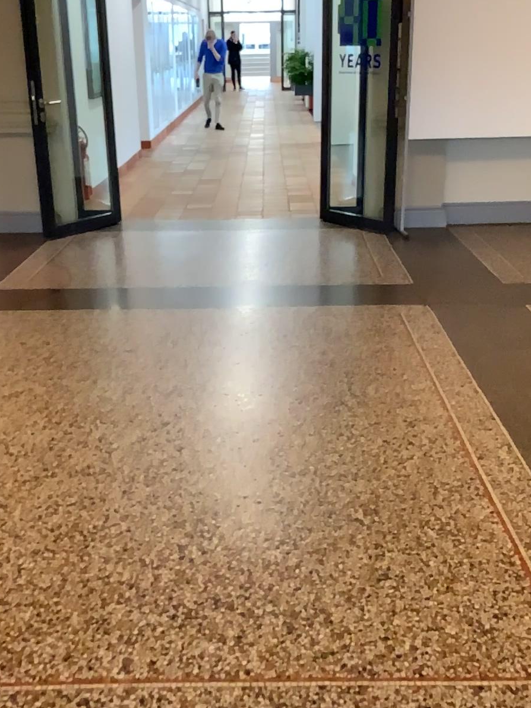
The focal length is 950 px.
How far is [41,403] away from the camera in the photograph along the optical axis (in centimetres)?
414

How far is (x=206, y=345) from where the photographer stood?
4870mm

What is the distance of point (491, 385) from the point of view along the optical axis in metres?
4.28

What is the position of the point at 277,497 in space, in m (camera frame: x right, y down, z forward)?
(0.04, 0.49, 3.26)

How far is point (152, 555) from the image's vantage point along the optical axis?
2.88 m

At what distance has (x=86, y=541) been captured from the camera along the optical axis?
296 centimetres

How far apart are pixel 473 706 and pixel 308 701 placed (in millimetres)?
385

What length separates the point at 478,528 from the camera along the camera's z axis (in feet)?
9.94

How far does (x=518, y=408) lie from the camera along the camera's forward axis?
13.2ft

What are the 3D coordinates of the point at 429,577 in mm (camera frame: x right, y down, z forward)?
(477, 651, 2750)

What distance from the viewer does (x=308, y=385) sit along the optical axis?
432cm

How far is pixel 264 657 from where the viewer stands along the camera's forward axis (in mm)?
2386

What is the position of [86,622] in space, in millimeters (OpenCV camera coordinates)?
(-484, 724, 2538)
